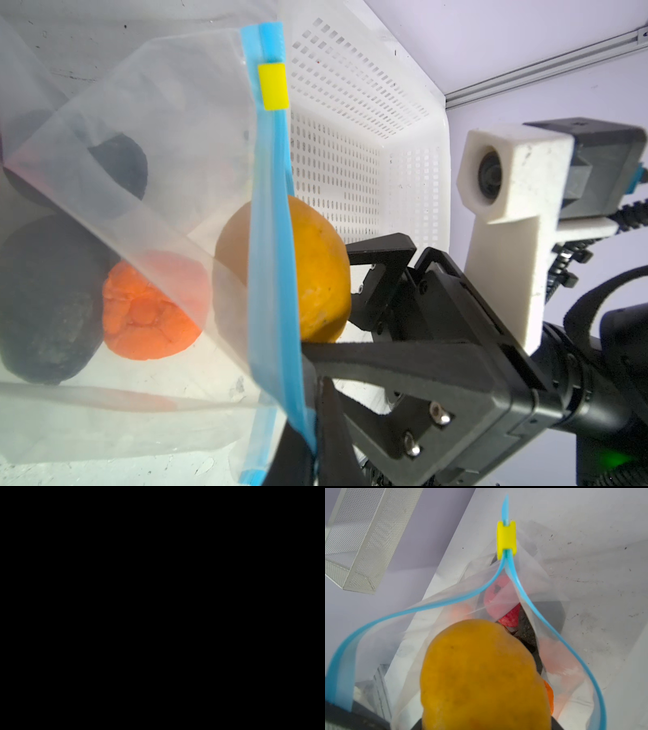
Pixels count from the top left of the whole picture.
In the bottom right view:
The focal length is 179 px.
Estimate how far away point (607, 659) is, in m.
0.193
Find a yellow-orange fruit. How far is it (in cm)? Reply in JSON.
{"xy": [486, 698], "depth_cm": 6.9}
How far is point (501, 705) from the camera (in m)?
0.069
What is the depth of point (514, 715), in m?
0.068
